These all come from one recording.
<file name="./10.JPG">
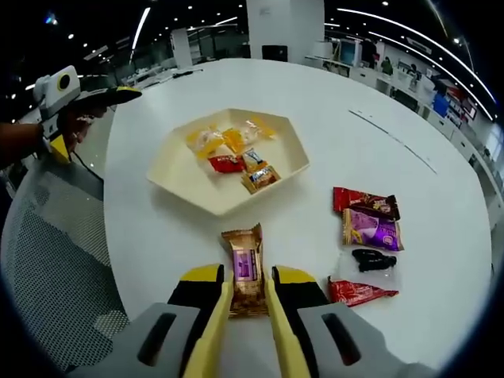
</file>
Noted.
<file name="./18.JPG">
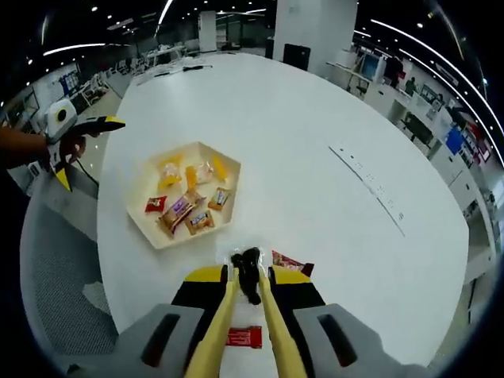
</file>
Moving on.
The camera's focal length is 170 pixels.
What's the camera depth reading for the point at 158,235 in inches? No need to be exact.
9 in
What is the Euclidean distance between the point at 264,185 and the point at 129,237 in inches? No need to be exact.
10 in
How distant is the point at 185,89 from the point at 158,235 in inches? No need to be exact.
26 in
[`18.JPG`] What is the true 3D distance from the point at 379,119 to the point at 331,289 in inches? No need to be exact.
31 in
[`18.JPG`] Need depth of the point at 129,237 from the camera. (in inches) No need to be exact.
9 in
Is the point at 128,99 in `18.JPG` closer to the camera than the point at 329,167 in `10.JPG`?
nope
